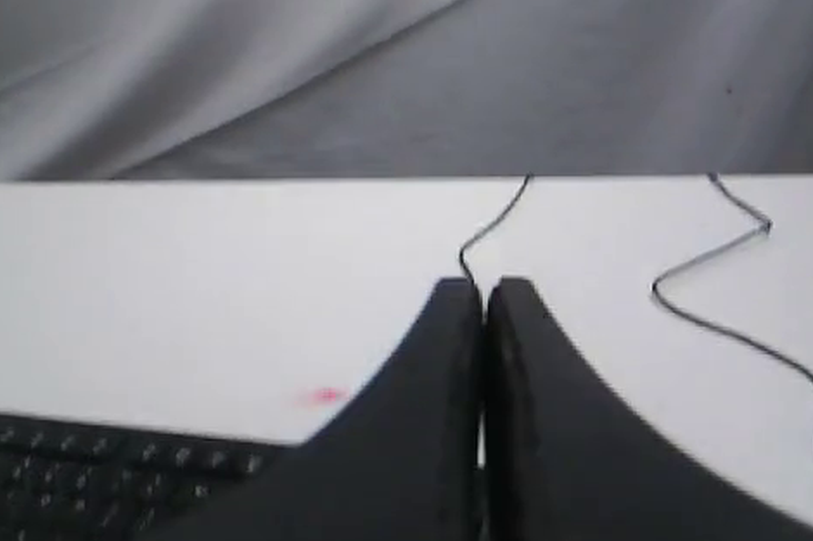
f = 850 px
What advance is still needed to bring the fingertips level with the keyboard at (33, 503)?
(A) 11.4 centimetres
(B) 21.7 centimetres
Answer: (B) 21.7 centimetres
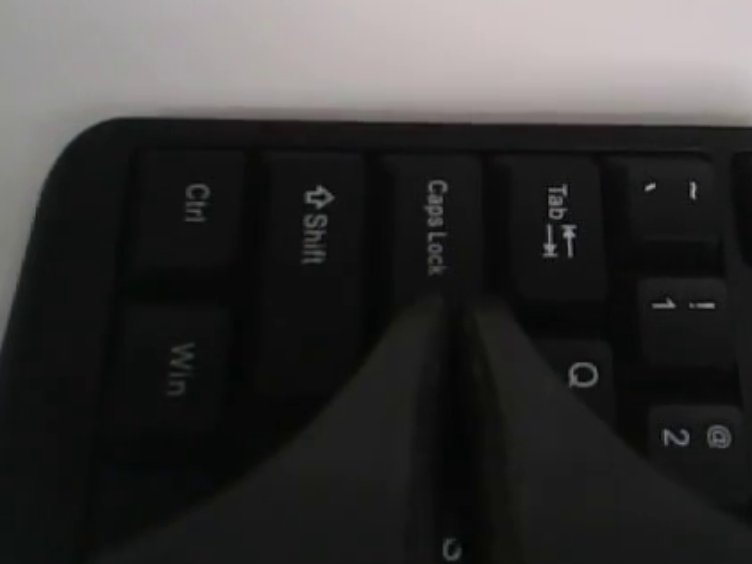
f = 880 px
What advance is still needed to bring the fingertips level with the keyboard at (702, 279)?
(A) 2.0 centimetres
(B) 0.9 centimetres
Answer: (A) 2.0 centimetres
